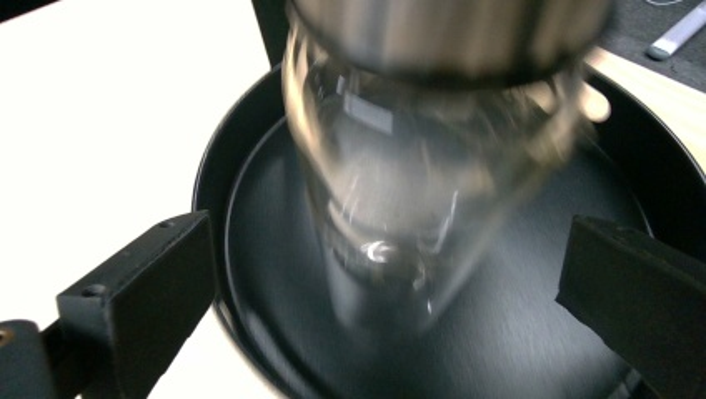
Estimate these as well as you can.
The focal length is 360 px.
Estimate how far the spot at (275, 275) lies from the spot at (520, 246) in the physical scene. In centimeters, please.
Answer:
It comes to 13.6 centimeters.
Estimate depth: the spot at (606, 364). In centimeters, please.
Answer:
Estimated at 16.8 centimeters.
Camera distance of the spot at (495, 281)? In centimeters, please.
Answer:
19.1 centimeters, roughly.
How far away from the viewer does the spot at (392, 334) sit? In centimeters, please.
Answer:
Depth: 17.8 centimeters.
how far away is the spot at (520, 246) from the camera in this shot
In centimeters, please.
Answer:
Depth: 20.1 centimeters.
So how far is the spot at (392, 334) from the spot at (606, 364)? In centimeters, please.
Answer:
roughly 10.1 centimeters
